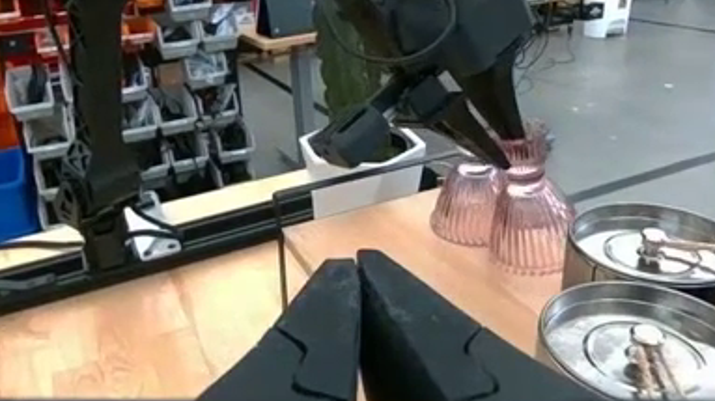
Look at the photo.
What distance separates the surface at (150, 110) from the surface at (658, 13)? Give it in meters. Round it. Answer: 4.9 m.
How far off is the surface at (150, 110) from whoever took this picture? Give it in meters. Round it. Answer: 2.4 m.
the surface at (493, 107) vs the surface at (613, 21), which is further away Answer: The surface at (613, 21).
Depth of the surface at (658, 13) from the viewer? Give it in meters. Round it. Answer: 5.5 m.
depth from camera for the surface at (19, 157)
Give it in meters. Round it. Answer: 2.4 m.
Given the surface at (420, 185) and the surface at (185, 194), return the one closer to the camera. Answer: The surface at (420, 185).
